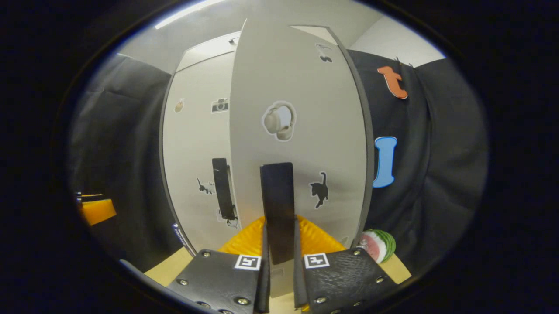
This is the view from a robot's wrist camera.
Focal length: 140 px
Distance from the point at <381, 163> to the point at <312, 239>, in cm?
48.9 centimeters
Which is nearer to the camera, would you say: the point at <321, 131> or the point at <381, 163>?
The point at <321, 131>
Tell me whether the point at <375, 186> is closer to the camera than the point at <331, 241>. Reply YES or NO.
NO
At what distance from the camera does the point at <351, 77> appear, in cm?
16.1 centimeters
